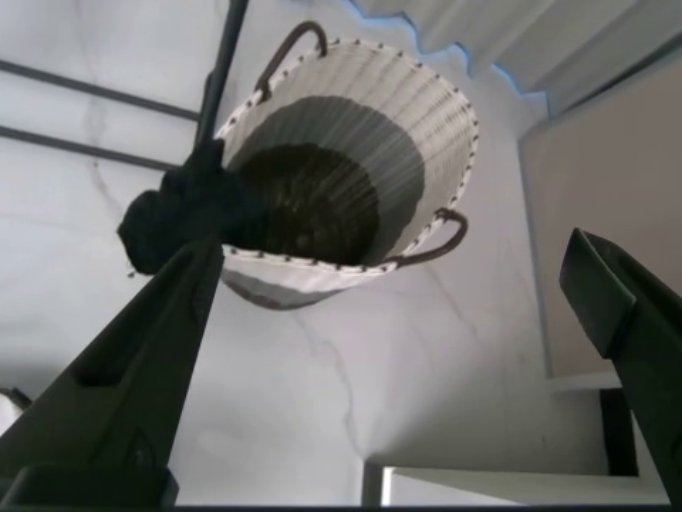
Is the surface at (407,434) more remote from the camera than the surface at (576,157)?
Answer: No
Find the real distance, not the image one, between the surface at (290,77) and the surface at (66,100).
Answer: 22.6 inches
Which is the more faraway one, the surface at (66,100) or the surface at (242,127)?
Answer: The surface at (66,100)
Tell me the distance between the camera and the surface at (95,145).
Answer: 37.3 inches
what is distance of the surface at (625,93) to the camera
Answer: 45.9 inches
In this image, is the surface at (290,77) over 40 inches away from the camera?
Answer: No
How far apart, point to point, are the surface at (576,157) and the surface at (95,145)?
Answer: 47.5 inches
